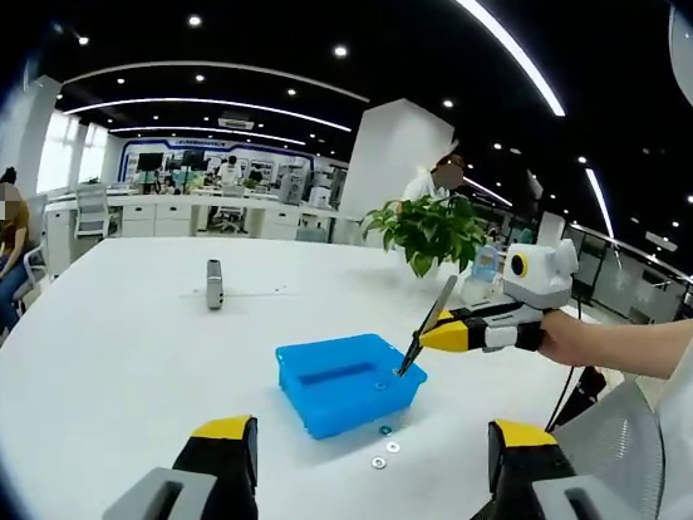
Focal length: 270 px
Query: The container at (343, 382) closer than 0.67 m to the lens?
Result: Yes.
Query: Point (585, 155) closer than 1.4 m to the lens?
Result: No.
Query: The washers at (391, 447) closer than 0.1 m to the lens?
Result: No.
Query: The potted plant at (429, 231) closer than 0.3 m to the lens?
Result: No.
